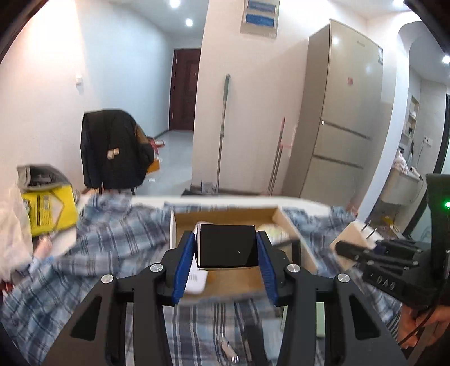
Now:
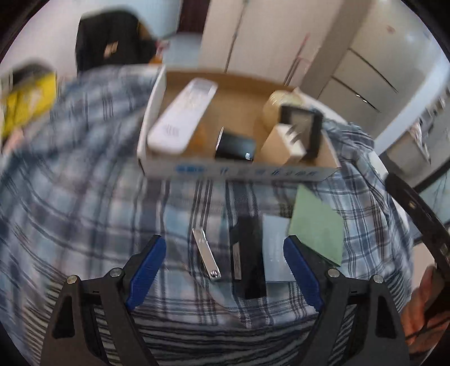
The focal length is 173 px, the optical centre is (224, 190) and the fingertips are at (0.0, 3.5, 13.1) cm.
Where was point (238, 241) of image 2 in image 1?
[246, 339]
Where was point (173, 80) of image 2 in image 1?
[181, 220]
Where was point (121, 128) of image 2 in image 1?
[147, 260]
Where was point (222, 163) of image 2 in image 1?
[230, 294]
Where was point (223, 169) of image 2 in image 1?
[231, 296]
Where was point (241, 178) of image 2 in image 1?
[244, 298]
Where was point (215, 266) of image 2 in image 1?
[234, 354]
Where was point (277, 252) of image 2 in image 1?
[274, 341]
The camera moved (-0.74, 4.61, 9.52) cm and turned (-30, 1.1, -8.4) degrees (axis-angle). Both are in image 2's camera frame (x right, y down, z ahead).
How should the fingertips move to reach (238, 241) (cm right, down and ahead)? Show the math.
Same point in image 1: (246, 339)
Lens distortion: too large to triangulate
Estimated depth ≈ 13.3 cm
Right of the camera ≈ 1.1 cm
Down from the camera ≈ 4.1 cm
From the fingertips = (right, down, depth) - fingertips = (1.1, 4.1, 13.3) - (0.0, 3.5, 13.1) = (1.1, 0.6, 0.2) cm
Between the fingers? yes
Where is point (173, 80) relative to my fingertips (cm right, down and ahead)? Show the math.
Same point in image 1: (181, 220)
Lens distortion: too large to triangulate
Estimated depth ≈ 23.1 cm
Right of the camera ≈ -8.3 cm
Down from the camera ≈ -17.8 cm
From the fingertips = (right, down, depth) - fingertips = (-8.3, -17.8, 23.1) - (0.0, 3.5, 13.1) = (-8.3, -21.3, 10.0) cm
Between the fingers? no
